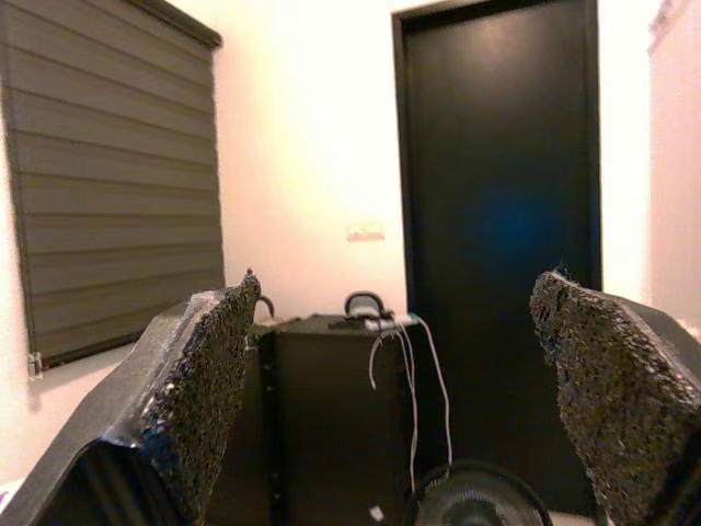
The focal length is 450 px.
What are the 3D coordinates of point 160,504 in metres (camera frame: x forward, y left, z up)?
(0.063, 0.027, -0.035)

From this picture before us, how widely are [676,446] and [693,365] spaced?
0.012 m

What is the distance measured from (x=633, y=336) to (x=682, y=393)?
12mm

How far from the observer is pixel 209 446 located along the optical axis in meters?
0.078

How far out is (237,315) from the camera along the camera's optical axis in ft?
0.309

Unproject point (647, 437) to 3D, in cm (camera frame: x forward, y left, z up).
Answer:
(6.7, -4.6, -2.7)

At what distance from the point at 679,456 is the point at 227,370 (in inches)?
2.94

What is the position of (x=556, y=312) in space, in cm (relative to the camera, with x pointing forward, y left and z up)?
(9.7, -4.6, -1.2)

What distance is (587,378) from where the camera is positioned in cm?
8.4

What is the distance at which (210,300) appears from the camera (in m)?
0.086

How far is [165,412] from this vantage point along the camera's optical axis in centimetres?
6.3

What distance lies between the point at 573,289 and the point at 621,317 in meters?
0.014

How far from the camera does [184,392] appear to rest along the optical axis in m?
0.067

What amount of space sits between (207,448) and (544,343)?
0.076 meters

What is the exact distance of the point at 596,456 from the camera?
0.081 meters

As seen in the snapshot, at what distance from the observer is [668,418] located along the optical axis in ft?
0.207

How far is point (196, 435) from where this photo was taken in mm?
72
